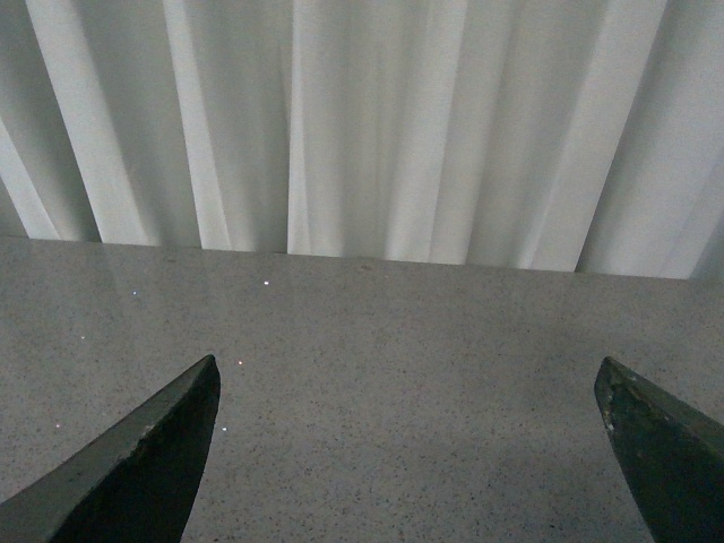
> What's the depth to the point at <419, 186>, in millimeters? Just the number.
612
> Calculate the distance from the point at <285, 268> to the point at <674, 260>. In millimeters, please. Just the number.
568
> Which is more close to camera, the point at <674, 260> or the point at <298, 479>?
point at <298, 479>
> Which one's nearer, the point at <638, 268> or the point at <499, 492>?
point at <499, 492>
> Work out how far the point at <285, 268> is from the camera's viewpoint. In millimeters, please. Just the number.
663
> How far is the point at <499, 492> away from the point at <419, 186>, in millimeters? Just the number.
389
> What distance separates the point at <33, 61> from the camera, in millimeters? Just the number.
579
